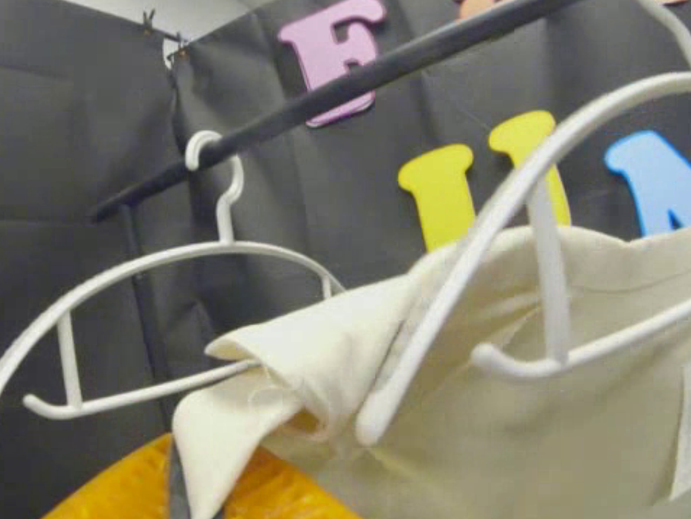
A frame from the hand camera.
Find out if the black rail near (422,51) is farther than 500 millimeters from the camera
no
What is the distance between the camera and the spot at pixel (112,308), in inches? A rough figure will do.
31 inches
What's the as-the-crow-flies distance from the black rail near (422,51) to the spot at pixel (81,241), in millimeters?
773 millimeters
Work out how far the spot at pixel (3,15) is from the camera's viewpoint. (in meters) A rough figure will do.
0.71 meters
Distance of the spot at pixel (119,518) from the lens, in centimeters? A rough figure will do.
8 centimeters
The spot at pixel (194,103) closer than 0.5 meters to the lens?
no
